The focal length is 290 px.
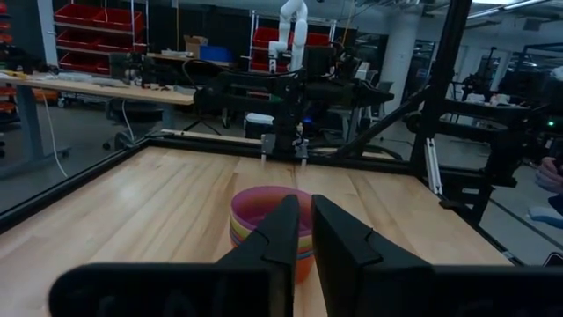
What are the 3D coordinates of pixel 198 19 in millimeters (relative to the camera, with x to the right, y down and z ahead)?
(-1467, -2438, 4876)

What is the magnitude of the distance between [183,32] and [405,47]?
3.961 meters

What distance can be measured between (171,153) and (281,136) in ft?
0.969

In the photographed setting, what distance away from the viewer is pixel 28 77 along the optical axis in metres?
2.287

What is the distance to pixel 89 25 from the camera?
4837 millimetres

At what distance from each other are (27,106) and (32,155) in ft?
1.561

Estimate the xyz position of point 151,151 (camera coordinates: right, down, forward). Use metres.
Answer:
(-0.352, -0.028, 0.759)

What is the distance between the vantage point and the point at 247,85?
2.439 ft

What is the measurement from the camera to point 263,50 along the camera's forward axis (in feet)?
15.585

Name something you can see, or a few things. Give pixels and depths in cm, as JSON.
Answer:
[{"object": "wooden table", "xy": [132, 211], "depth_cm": 46.8}, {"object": "bowls", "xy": [255, 207], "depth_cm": 39.2}]

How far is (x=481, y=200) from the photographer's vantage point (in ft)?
2.474

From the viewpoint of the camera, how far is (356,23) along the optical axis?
508.0 cm

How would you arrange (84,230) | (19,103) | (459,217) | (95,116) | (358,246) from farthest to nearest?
(95,116) → (19,103) → (459,217) → (84,230) → (358,246)

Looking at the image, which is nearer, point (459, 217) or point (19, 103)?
point (459, 217)

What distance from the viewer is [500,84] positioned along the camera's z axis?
4982 mm

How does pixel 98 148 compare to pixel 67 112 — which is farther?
pixel 67 112

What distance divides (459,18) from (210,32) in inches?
194.66

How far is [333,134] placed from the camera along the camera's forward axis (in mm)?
3197
